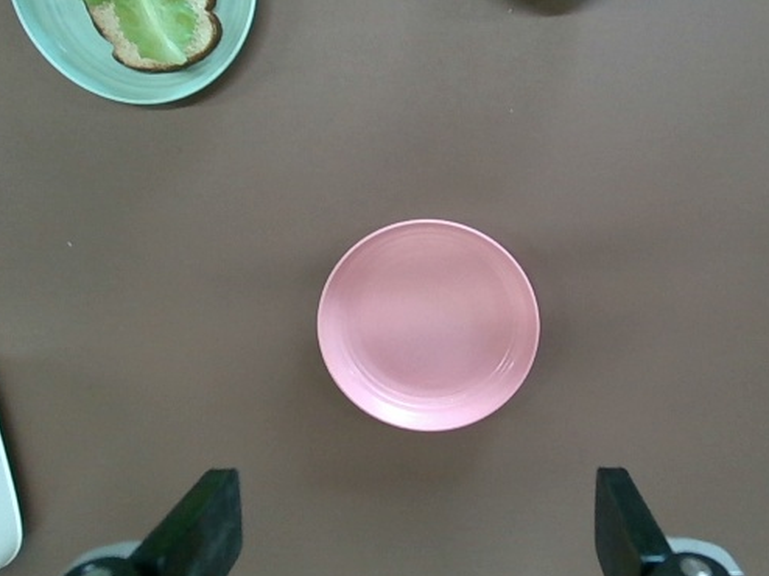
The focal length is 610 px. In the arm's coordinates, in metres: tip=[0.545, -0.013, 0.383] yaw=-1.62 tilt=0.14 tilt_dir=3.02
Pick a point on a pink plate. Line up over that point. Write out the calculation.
Pink plate: pixel (427, 310)
Spot straight below the gripper: (450, 227)
Gap right in the picture ≈ -0.023 m
Gap up in the picture ≈ -0.079 m
Picture right, in the arm's axes = (cos(yaw), sin(yaw)) = (cos(-1.62), sin(-1.62)) = (-0.049, -0.999)
Picture up, in the arm's axes = (-sin(yaw), cos(yaw)) = (0.999, -0.049)
Move = gap right × picture right + gap up × picture up = -0.023 × (-0.049, -0.999) + (-0.079) × (0.999, -0.049) = (-0.078, 0.027) m
Target = tip + move = (0.545, -0.013) + (-0.078, 0.027) = (0.467, 0.014) m
Length of the move = √((-0.078)² + 0.027²) = 0.083 m
Lined up before the move (within 0.02 m)? 0.083 ≥ 0.02, so no
